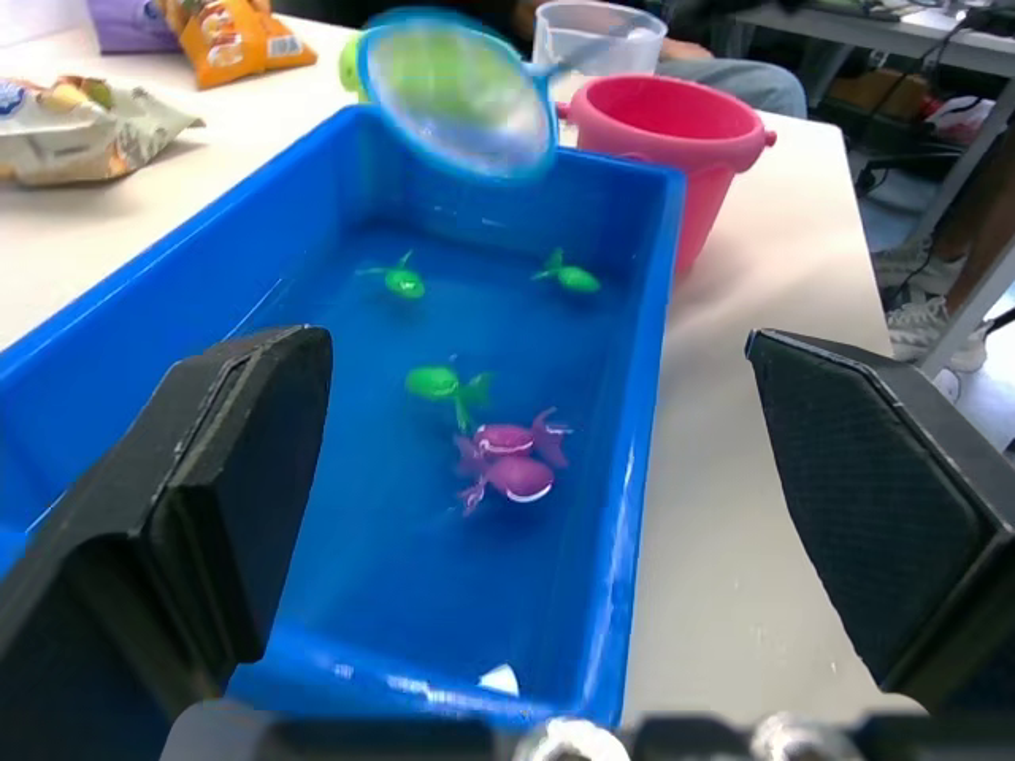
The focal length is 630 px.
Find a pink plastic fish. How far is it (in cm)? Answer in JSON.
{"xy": [498, 439], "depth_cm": 24.2}
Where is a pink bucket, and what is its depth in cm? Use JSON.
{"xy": [625, 102], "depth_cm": 39.7}
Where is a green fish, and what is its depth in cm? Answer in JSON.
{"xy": [576, 278], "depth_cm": 33.4}
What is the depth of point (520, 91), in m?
0.273
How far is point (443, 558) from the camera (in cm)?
21.3
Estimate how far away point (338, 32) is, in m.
0.707
